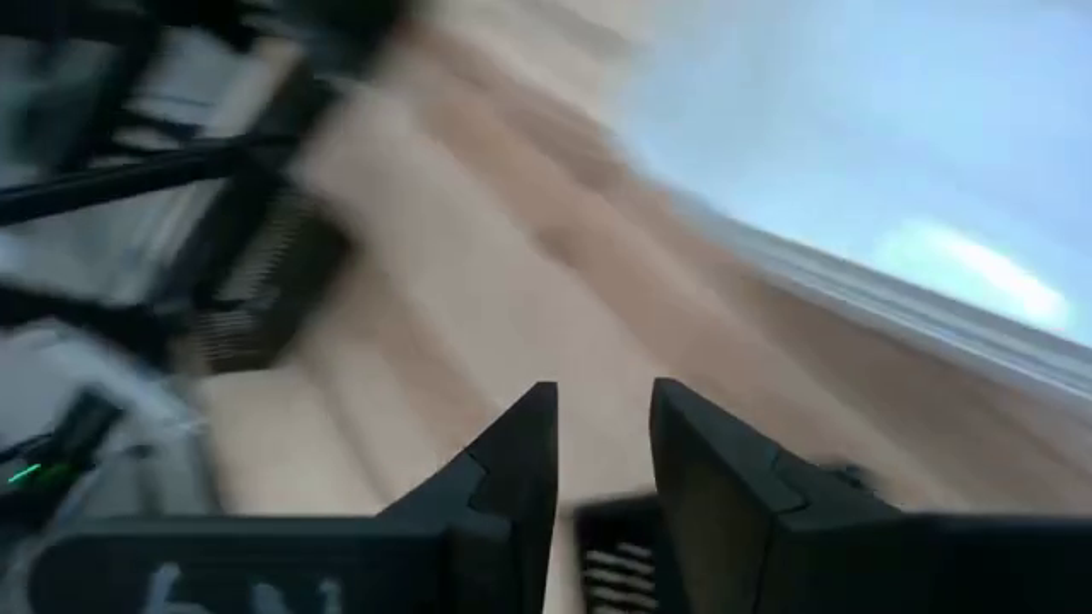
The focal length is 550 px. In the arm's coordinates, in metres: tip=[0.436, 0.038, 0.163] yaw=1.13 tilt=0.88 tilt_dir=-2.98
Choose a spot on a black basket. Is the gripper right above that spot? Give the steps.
Black basket: pixel (632, 580)
Where the gripper would land: (788, 453)
Gap right in the image: about -0.058 m
Gap up in the image: about -0.051 m
Image right, in the arm's axes = (cos(yaw), sin(yaw)) = (cos(1.13), sin(1.13)) = (0.427, 0.904)
Image up, in the arm's axes = (-sin(yaw), cos(yaw)) = (-0.904, 0.427)
Move = gap right * image right + gap up * image up = -0.058 * (0.427, 0.904) + (-0.051) * (-0.904, 0.427) = (0.021, -0.074) m
Target = tip + move = (0.436, 0.038) + (0.021, -0.074) = (0.457, -0.036) m
Distance to move = sqrt(0.021^2 + (-0.074)^2) = 0.077 m
Lined up (within 0.02 m)? 0.077 >= 0.02, so no
